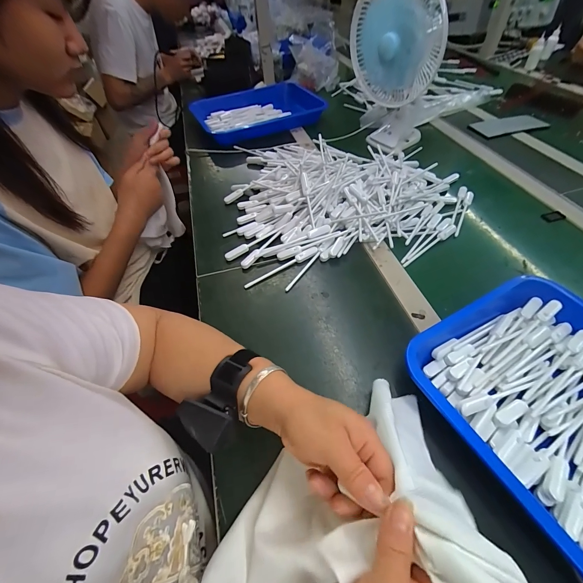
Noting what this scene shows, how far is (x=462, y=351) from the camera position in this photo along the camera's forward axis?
35.3 centimetres

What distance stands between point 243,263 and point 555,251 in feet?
1.816

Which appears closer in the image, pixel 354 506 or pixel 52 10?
pixel 354 506

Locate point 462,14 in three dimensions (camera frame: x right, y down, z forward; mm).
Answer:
(695, -1122, 1157)

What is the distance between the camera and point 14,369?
0.180m

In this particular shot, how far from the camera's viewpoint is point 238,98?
0.914 metres

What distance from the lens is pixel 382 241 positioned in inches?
19.93

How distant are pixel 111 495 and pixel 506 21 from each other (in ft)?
5.741

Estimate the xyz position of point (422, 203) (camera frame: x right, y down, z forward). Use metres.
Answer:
(0.255, -0.170, 0.554)

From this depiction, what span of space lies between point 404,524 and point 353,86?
1.254 meters

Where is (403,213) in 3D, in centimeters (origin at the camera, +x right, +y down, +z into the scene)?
(20.9, -14.5, 52.9)

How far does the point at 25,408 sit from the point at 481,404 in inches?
15.55

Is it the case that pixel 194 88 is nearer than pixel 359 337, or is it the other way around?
pixel 359 337

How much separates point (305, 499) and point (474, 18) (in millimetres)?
1740

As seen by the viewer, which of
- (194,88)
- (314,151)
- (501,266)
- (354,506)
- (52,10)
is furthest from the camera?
(194,88)

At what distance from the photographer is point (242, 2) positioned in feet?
5.003

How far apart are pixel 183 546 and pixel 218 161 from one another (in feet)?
2.539

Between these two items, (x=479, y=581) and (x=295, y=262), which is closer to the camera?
(x=479, y=581)

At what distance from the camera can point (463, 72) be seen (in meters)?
1.053

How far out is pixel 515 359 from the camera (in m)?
0.344

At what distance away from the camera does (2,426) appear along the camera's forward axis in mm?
169

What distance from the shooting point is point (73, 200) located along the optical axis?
0.521m

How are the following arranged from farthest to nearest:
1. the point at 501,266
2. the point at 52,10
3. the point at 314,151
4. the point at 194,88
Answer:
the point at 194,88 > the point at 314,151 > the point at 501,266 > the point at 52,10
